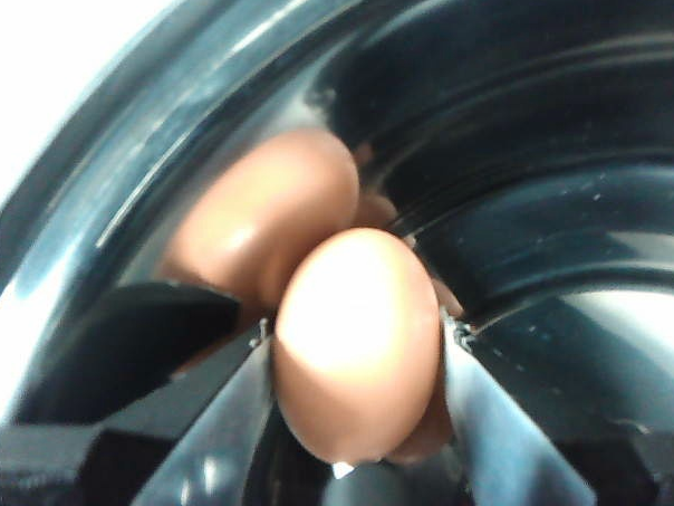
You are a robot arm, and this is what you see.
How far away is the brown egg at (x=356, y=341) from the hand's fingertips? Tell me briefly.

Distance from the claw tips to the brown egg at (x=356, y=341) is estimated at 2.0 cm.

